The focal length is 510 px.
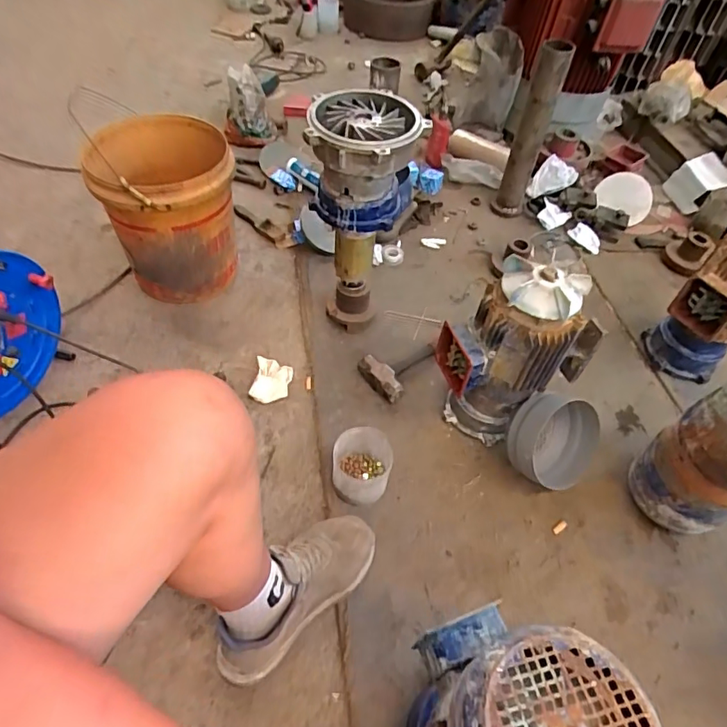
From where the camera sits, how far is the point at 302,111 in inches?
74.04

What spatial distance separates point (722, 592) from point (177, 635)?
0.963m

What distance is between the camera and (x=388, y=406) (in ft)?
3.618

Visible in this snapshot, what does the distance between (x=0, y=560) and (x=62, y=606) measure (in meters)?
0.055

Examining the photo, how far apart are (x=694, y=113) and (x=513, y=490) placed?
171.3 cm

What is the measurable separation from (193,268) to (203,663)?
81.6cm

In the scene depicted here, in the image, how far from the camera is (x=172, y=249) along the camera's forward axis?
3.736 feet

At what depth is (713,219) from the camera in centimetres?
159.6

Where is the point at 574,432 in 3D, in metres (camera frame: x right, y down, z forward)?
(0.414, 0.135, 0.996)

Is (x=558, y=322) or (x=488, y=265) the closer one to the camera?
(x=558, y=322)

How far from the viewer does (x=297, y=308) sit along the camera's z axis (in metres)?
1.323

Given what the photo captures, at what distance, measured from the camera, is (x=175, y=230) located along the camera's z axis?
1097mm

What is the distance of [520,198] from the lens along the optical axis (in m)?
1.545

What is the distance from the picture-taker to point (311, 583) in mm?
776

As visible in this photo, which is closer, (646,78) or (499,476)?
(499,476)

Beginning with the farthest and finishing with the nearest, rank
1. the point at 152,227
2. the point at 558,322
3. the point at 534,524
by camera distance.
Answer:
the point at 152,227, the point at 534,524, the point at 558,322

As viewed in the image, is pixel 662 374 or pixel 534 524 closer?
pixel 534 524

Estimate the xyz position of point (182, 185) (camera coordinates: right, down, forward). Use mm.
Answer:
(-371, -365, 1041)

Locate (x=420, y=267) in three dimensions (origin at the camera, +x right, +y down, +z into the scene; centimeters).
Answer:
(15.9, -26.6, 141.2)

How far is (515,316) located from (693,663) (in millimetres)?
655

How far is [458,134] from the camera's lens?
1.717 metres

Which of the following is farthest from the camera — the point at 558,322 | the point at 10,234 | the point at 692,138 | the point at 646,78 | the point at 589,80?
the point at 646,78

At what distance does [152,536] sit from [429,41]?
261.2cm
